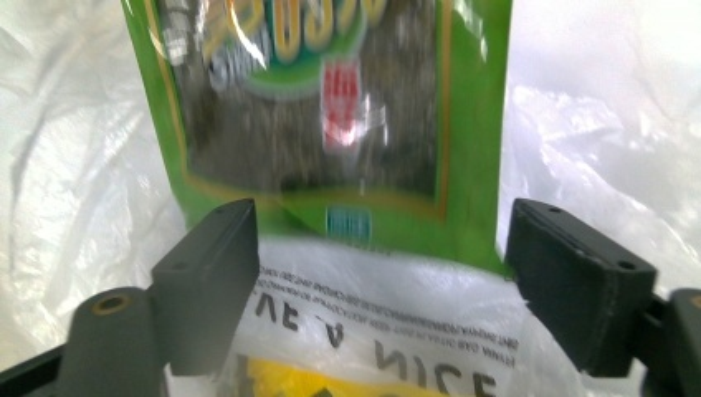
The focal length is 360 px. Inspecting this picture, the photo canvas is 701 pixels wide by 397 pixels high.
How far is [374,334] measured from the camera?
0.484 feet

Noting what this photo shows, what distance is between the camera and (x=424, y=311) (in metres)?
0.149

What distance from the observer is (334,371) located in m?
0.143

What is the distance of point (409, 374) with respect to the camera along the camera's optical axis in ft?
0.458

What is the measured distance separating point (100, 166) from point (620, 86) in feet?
1.017

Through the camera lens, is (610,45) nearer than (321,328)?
No

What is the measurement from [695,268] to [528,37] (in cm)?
15.2

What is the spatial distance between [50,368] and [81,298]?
16.0cm

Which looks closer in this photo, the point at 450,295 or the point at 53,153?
the point at 450,295

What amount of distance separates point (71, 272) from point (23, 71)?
16.2 centimetres

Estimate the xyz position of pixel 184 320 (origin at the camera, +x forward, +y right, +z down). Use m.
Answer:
(0.069, -0.032, 0.024)

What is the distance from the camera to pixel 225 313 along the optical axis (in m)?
0.080

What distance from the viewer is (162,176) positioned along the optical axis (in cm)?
21.4

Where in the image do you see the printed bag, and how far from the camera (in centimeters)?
[372,331], 14.8 centimeters

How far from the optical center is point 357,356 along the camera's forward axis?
145mm

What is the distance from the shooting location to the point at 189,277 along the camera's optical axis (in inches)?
2.65

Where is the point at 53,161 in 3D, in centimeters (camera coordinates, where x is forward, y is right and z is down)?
(23.3, -19.3, -2.4)

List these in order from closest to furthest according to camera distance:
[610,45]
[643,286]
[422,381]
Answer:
[643,286]
[422,381]
[610,45]
